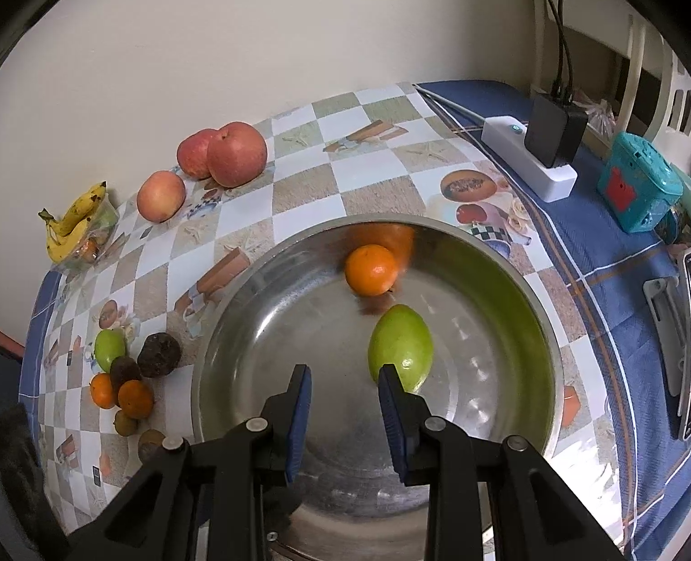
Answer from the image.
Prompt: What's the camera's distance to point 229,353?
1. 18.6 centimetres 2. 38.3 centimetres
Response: 1

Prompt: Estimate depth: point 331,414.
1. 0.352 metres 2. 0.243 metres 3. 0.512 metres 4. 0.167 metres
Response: 4

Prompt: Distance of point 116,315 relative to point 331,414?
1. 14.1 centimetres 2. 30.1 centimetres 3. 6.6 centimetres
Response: 2

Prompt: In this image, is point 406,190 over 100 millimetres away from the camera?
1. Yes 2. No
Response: 1

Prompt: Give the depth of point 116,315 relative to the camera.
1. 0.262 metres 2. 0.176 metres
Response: 1

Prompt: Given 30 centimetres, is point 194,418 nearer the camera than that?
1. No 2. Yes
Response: 2

